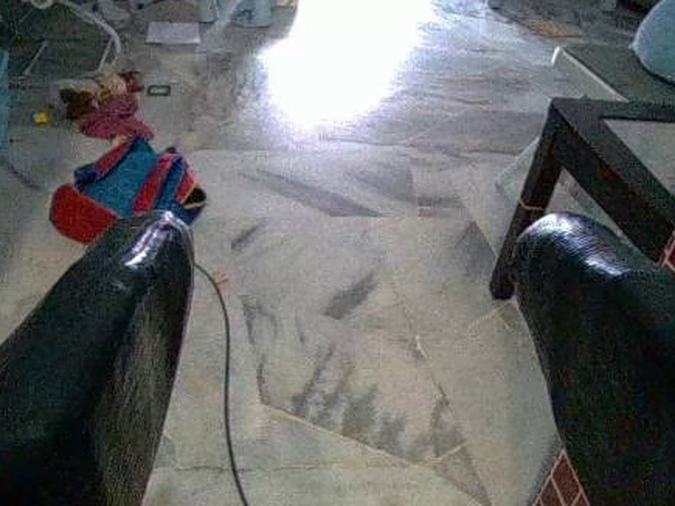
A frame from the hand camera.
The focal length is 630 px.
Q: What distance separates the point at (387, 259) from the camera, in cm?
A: 122.4 cm
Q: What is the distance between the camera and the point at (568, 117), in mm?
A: 938 mm
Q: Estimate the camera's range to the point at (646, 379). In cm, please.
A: 7.0 cm
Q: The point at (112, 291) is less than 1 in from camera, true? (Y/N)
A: N
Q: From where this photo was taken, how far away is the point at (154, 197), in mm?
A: 1223 mm
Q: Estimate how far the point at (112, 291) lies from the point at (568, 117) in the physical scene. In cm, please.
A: 96.4 cm
